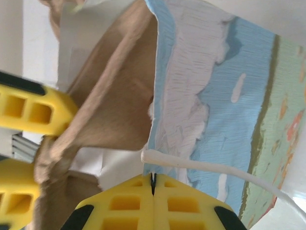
Q1. Compute the depth of the spot at (273, 211) in camera coordinates.
[A] 31.0 cm
[B] 64.0 cm
A1. A

Q2. Depth estimate for the spot at (22, 188), please.
[A] 98.6 cm
[B] 9.6 cm
[C] 45.3 cm
[D] 20.8 cm
A2. B

Q3. how far between the spot at (273, 211) and the spot at (71, 148)
[A] 35.6 cm
[B] 64.5 cm
A3. A

Q4. Taking depth into account, what's the distance between the spot at (7, 152) and the spot at (22, 188)?
[A] 127.6 cm
[B] 85.1 cm
A4. B

Q5. Looking at this photo, what's the depth of the spot at (21, 112)?
[A] 21.0 cm
[B] 9.6 cm
[C] 14.2 cm
A5. B

Q6. Checking: how far is the spot at (141, 185) from my camera right now?
[A] 16.9 cm
[B] 1.8 cm
[C] 3.8 cm
[D] 8.0 cm
A6. D

